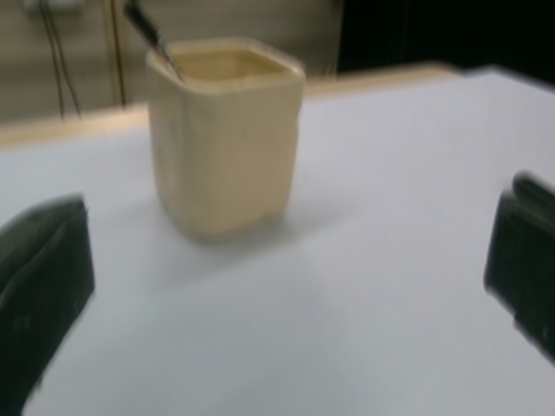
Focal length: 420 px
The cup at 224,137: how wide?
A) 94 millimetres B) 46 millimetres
A)
